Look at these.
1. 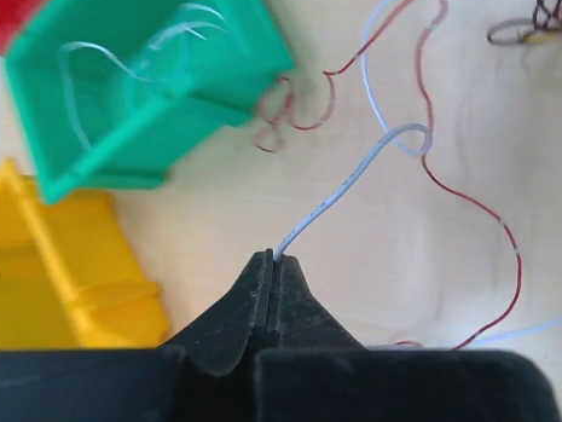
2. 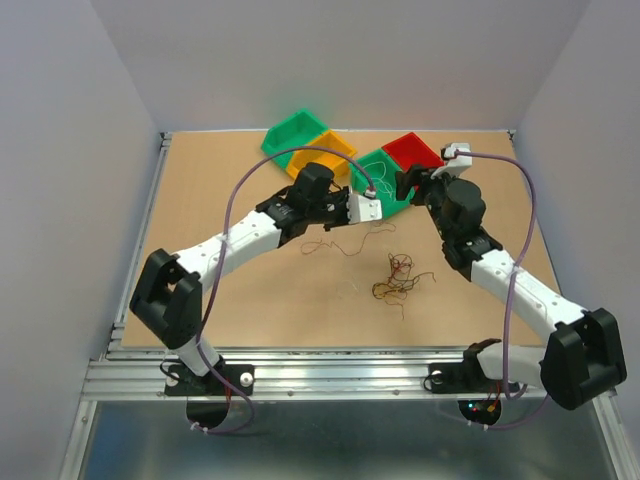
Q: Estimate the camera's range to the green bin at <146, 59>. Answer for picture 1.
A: 37.0 cm
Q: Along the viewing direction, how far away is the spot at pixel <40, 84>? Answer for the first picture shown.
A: 34.5 cm
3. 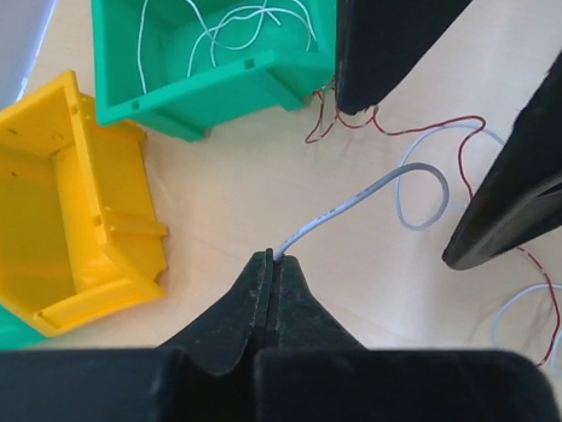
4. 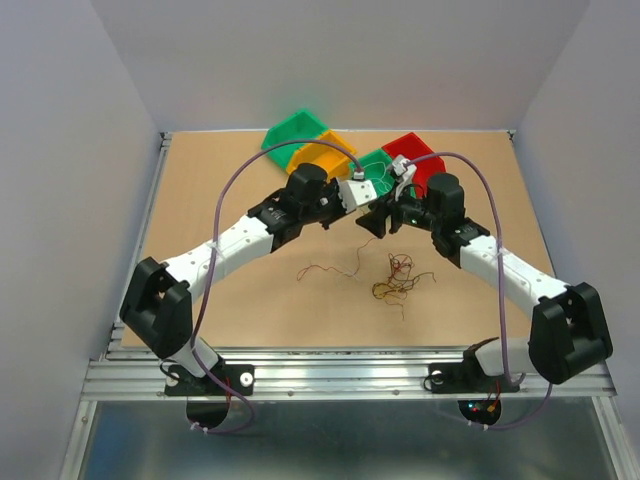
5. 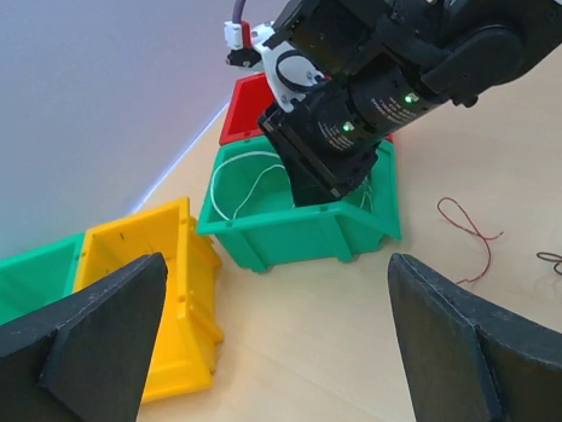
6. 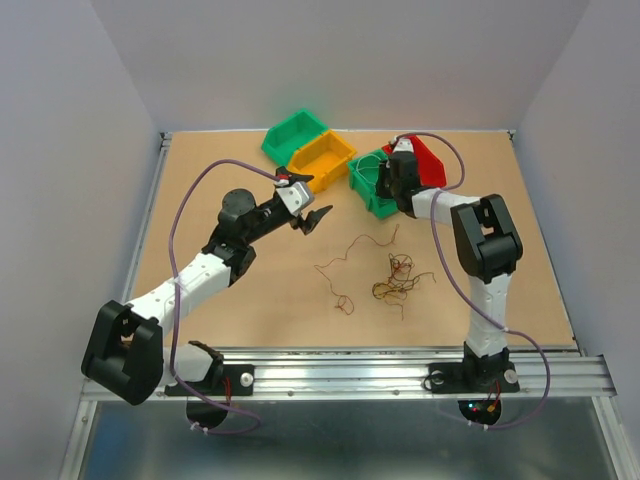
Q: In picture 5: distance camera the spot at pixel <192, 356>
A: 38.9 cm
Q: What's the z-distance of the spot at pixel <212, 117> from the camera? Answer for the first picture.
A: 29.8 cm
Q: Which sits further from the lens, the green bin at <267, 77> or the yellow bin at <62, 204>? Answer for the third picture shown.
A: The yellow bin
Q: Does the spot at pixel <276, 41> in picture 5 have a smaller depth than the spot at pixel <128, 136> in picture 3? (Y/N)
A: Y
